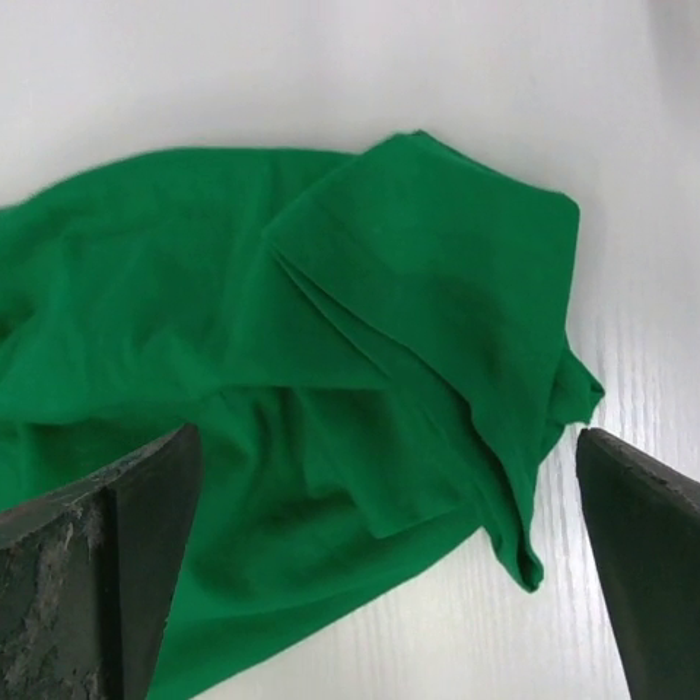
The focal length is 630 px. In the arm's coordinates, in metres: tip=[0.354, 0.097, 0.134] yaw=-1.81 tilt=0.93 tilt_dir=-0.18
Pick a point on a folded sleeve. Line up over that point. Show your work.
Folded sleeve: at (442, 306)
Where the gripper would land: (412, 422)
Gap right in the image ≈ 0.012 m
Gap up in the image ≈ 0.044 m
Image right, in the arm's axes = (cos(yaw), sin(yaw)) = (cos(-1.81), sin(-1.81)) = (-0.237, -0.972)
Image up, in the arm's axes = (-sin(yaw), cos(yaw)) = (0.972, -0.237)
Move = gap right × image right + gap up × image up = 0.012 × (-0.237, -0.972) + 0.044 × (0.972, -0.237) = (0.040, -0.022) m
Goal = tip + move = (0.354, 0.097) + (0.040, -0.022) = (0.394, 0.075) m
Length of the move = √(0.040² + (-0.022)²) = 0.046 m
Already lined up (within 0.02 m)? 0.046 ≥ 0.02, so no
